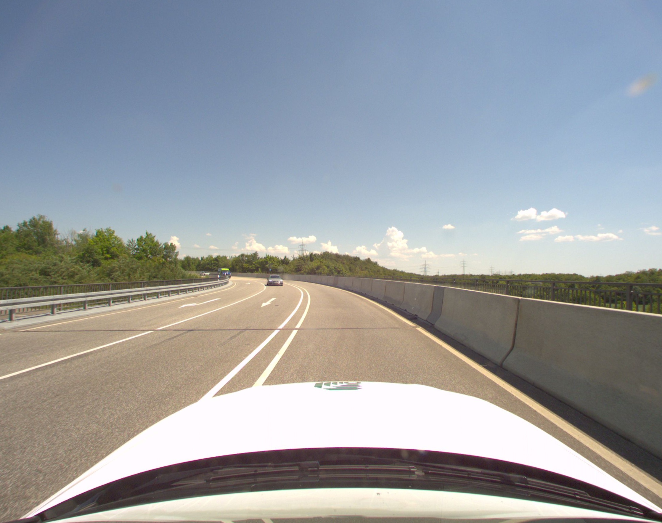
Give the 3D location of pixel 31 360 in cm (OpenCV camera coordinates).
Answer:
(-553, 181, 529)

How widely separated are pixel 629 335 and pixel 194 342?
290 inches

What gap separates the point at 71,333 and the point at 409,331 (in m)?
9.18

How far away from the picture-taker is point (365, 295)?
2061cm

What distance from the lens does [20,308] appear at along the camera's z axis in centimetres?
907

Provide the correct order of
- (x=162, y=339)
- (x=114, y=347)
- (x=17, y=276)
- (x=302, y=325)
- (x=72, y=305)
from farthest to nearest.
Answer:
(x=17, y=276) → (x=72, y=305) → (x=302, y=325) → (x=162, y=339) → (x=114, y=347)

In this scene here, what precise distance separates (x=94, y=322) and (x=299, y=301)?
916 cm

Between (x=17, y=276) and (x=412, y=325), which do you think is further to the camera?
(x=17, y=276)

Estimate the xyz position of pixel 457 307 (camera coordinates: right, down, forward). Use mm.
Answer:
(3174, 1134, 7107)

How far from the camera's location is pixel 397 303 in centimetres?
1294

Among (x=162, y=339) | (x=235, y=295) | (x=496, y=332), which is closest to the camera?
(x=496, y=332)

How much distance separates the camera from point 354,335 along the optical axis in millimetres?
7208

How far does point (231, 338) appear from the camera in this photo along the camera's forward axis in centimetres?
704

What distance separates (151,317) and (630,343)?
12.7 m

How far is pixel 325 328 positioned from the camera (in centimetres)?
813

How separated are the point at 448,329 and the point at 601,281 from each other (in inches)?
141

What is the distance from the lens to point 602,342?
10.3ft

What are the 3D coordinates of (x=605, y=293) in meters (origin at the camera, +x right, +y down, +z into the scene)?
(6.31, 0.72, 6.51)

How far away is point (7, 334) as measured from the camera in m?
7.74

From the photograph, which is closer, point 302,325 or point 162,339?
point 162,339

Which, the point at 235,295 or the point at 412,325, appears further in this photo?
the point at 235,295

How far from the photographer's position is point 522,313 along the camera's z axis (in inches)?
181

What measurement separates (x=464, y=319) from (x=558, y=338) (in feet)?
9.47
